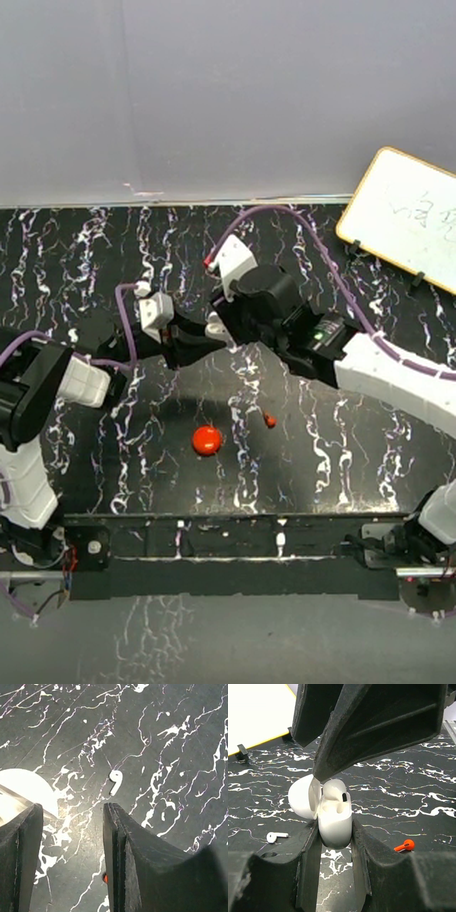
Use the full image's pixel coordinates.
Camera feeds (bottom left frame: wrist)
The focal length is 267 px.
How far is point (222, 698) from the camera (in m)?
0.416
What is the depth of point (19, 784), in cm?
14.8
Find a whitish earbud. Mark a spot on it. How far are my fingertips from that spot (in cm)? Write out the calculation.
Where the fingertips would meet: pixel (72, 807), depth ≈ 14.9 cm
Whitish earbud: pixel (118, 780), depth ≈ 35.0 cm
Ahead = object depth - fingertip depth = 35.0 - 14.9 = 20.1 cm
Right of the fingertips ≈ 4.9 cm
Down from the fingertips ≈ -1.3 cm
Straight-line distance = √(ahead² + right² + down²) = √(20.1² + 4.9² + (-1.3)²) = 20.7 cm
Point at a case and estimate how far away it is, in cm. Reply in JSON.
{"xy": [9, 803], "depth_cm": 15.5}
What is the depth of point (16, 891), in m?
0.091
